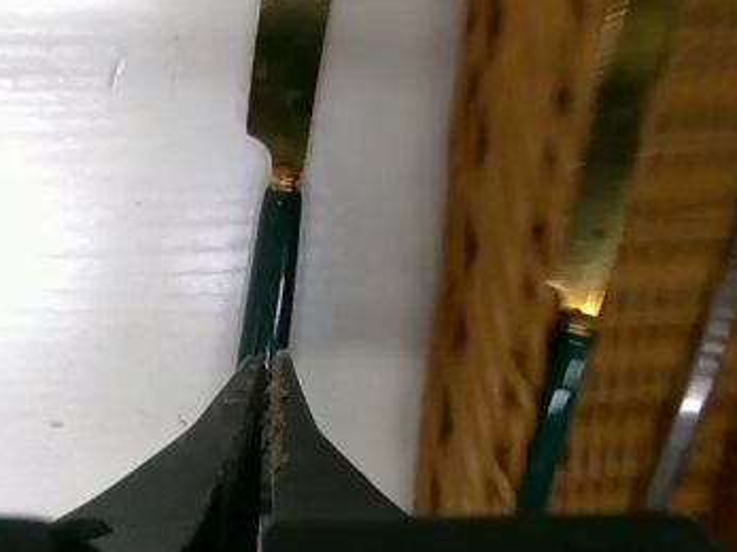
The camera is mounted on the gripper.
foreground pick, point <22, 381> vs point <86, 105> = Point <86, 105>.
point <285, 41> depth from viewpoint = 19.1 centimetres.
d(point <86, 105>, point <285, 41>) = 4.9 centimetres.
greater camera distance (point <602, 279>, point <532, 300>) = Point <602, 279>.
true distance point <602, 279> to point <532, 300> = 6.4 centimetres.
